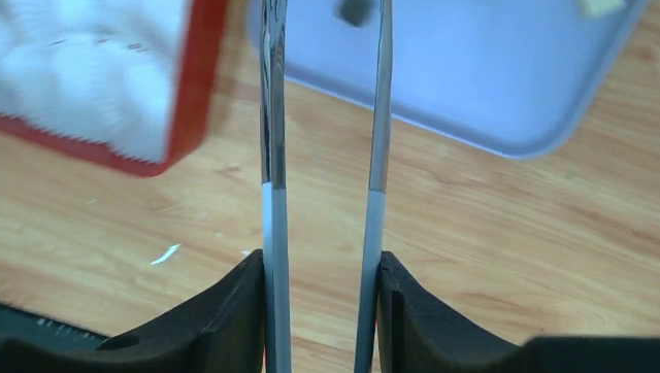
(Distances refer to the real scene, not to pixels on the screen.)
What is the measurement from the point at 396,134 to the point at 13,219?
33.6 centimetres

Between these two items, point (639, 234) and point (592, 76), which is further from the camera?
point (639, 234)

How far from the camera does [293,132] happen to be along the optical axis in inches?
12.75

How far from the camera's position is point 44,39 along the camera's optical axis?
0.987 ft

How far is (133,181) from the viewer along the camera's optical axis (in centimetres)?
35.7

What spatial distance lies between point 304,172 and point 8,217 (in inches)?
10.55

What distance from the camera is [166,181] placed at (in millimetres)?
353

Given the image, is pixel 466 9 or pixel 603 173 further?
pixel 603 173

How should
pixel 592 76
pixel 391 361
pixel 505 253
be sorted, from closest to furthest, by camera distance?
pixel 391 361 → pixel 592 76 → pixel 505 253

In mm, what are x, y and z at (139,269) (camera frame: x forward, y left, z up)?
(389, 166, -73)

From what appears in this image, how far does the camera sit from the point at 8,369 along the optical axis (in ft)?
0.11

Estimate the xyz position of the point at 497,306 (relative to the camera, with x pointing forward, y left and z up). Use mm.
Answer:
(354, -136, -98)

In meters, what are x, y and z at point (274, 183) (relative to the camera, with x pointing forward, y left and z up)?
(0.129, 0.016, 0.001)

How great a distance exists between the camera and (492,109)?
29.6cm

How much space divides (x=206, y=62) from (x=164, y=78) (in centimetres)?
2.9

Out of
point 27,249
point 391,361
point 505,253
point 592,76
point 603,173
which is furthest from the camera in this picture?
point 27,249

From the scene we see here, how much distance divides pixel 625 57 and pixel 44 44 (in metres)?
0.38

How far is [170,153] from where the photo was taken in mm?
284

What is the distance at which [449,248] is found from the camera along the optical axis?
1.118ft

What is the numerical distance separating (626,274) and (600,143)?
110 millimetres

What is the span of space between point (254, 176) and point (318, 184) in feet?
0.16

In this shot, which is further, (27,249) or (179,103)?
(27,249)

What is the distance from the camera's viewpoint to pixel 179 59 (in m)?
0.26
